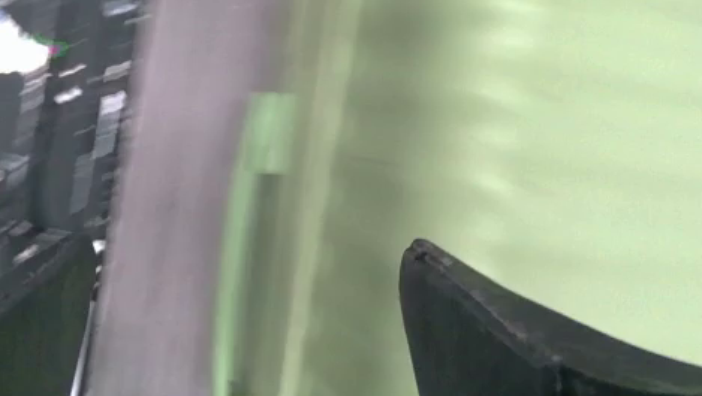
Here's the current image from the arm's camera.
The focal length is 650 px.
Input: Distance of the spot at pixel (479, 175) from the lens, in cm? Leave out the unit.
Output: 22.1
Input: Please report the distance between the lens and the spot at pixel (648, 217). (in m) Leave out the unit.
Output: 0.242
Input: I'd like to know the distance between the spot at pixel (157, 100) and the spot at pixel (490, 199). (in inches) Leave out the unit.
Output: 10.7
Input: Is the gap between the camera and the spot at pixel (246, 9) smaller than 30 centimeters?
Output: No.
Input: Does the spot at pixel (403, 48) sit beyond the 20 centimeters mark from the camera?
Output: Yes.
